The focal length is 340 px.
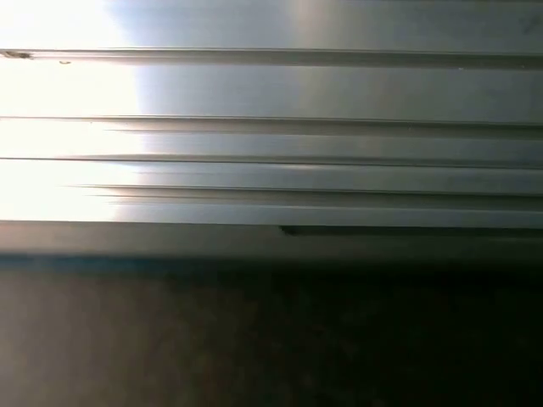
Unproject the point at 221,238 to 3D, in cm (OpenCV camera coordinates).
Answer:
(-2.5, 1.5, 16.6)

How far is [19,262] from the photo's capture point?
0.546 feet

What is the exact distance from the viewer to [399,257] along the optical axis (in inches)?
6.36

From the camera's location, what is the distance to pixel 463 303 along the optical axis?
16.0 cm

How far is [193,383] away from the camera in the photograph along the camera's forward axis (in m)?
0.160

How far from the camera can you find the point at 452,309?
16.0 centimetres

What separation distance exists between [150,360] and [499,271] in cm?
17.4

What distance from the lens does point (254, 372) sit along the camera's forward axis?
159 millimetres

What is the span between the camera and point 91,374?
16.2cm

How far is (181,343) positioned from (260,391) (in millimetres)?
44

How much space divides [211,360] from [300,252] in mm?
68

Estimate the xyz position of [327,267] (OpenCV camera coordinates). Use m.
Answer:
(0.027, 0.029, 0.162)

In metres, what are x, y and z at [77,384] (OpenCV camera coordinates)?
(-0.095, 0.086, 0.162)

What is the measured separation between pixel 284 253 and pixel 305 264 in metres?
0.011

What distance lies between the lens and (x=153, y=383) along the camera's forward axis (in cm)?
16.1

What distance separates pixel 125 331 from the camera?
163mm

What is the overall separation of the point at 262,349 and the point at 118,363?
7.1 cm

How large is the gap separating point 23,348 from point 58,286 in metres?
0.035
